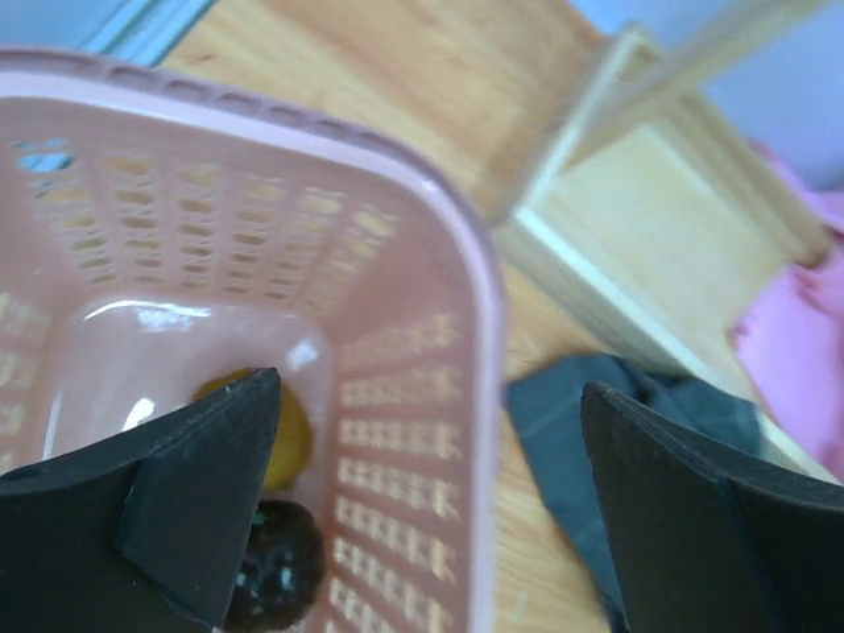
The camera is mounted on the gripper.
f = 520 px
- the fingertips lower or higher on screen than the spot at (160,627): higher
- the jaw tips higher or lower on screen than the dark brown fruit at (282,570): higher
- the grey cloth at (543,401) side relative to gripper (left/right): right
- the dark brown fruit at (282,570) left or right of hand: left
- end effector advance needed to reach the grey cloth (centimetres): 12.2
